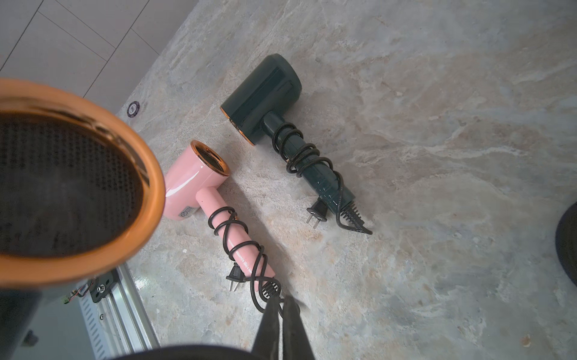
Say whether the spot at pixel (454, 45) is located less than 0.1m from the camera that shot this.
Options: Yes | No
No
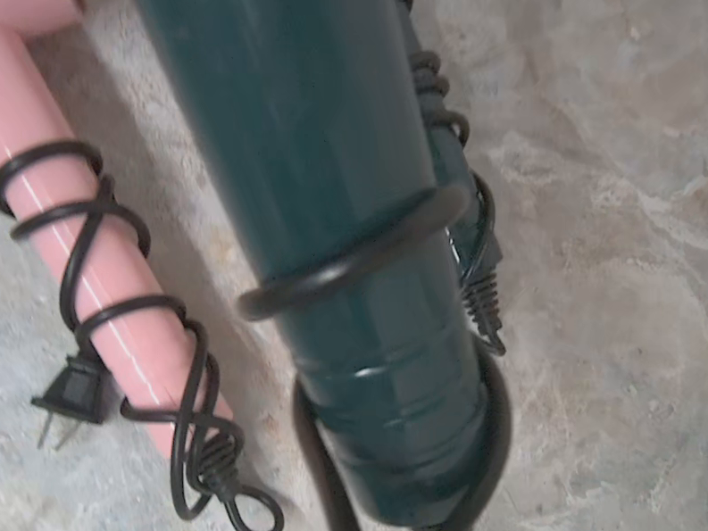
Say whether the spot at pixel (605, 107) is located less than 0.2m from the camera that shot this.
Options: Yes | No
No
